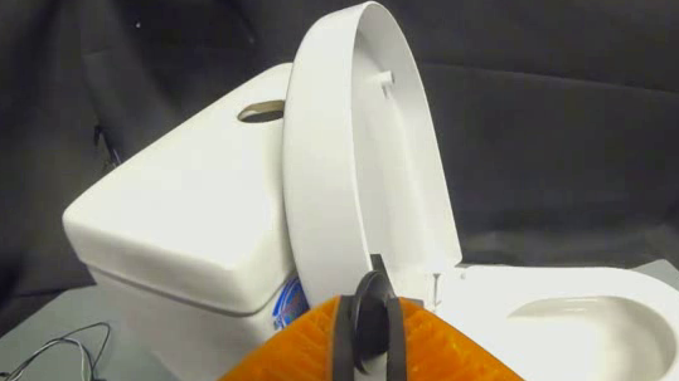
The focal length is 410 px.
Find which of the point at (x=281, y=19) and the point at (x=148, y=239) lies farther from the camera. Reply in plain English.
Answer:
Of the two, the point at (x=281, y=19) and the point at (x=148, y=239), the farther is the point at (x=281, y=19).
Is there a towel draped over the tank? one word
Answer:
No
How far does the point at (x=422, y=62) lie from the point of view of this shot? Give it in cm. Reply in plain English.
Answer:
The distance from the camera to the point at (x=422, y=62) is 80.3 cm.
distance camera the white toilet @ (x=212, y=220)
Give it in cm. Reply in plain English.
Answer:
The white toilet @ (x=212, y=220) sits 19.5 cm from the camera.
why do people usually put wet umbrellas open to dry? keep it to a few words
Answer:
so they dry without getting musty
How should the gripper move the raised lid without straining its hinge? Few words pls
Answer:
push gently along its hinge arc
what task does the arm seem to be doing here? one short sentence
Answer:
It seems to be opening or closing the toilet lid.
